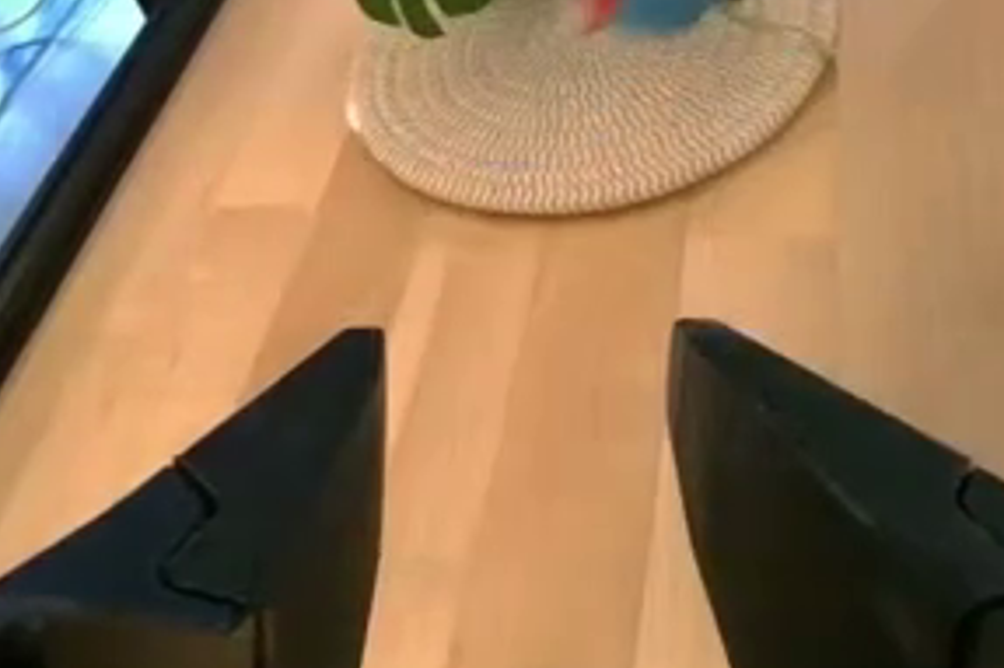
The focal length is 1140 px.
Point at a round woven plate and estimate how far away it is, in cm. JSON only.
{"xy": [519, 117], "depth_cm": 43.0}
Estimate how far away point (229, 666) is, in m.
0.056
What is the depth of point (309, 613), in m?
0.072
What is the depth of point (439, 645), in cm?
29.7
